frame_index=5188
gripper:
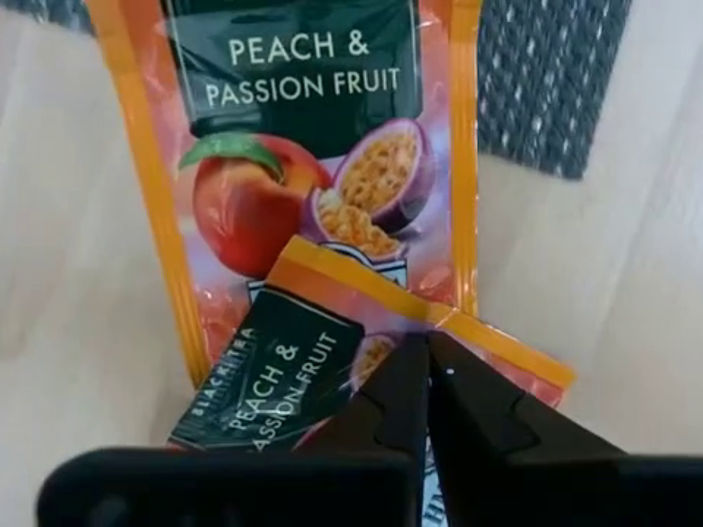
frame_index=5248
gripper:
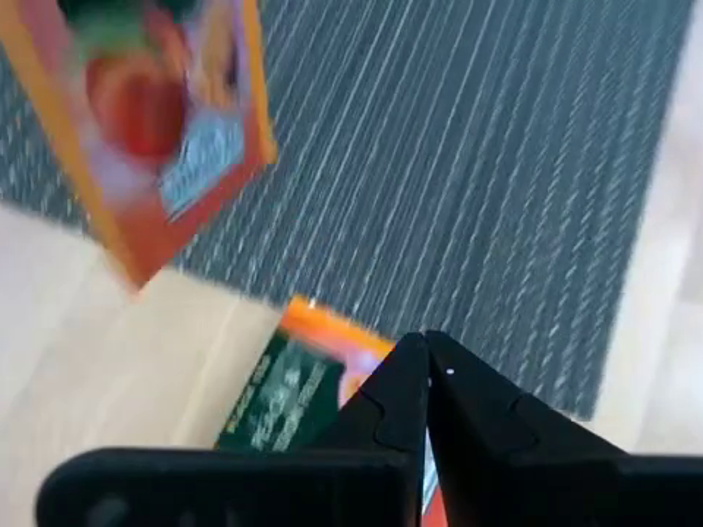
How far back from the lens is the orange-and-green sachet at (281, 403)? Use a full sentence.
Relative to the camera, the orange-and-green sachet at (281, 403) sits at a depth of 15.1cm.

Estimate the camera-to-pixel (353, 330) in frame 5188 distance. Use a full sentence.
Measured from the camera, pixel (353, 330) in frame 5188 is 10.6cm away.

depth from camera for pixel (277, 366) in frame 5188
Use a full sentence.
The depth of pixel (277, 366) in frame 5188 is 10.6cm.

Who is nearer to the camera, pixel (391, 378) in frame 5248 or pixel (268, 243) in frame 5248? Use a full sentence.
Looking at pixel (391, 378) in frame 5248 and pixel (268, 243) in frame 5248, what sits nearer the lens is pixel (391, 378) in frame 5248.

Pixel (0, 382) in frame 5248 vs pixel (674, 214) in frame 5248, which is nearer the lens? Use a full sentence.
Of the two, pixel (0, 382) in frame 5248 and pixel (674, 214) in frame 5248, the one nearest the camera is pixel (0, 382) in frame 5248.

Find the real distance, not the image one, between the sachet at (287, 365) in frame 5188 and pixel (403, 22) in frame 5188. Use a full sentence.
The distance of the sachet at (287, 365) in frame 5188 from pixel (403, 22) in frame 5188 is about 7.6cm.

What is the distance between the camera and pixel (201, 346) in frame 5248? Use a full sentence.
Pixel (201, 346) in frame 5248 is at a depth of 15.8cm.

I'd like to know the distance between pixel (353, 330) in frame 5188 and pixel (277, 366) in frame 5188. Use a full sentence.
Pixel (353, 330) in frame 5188 and pixel (277, 366) in frame 5188 are 1.9cm apart.

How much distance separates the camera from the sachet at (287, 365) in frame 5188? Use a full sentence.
From where the picture was taken, the sachet at (287, 365) in frame 5188 is about 10.6cm away.

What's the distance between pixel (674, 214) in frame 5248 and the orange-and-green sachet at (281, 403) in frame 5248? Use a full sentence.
Pixel (674, 214) in frame 5248 and the orange-and-green sachet at (281, 403) in frame 5248 are 16.2cm apart.

